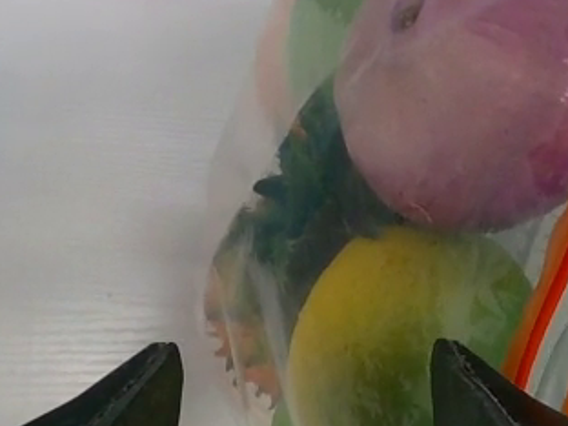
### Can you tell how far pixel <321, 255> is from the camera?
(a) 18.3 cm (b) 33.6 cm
a

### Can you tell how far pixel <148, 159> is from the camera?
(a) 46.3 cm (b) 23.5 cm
a

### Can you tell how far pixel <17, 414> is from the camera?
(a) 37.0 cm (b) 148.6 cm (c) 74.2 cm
a

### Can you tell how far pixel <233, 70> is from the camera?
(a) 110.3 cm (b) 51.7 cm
b

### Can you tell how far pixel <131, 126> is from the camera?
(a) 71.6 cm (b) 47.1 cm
b

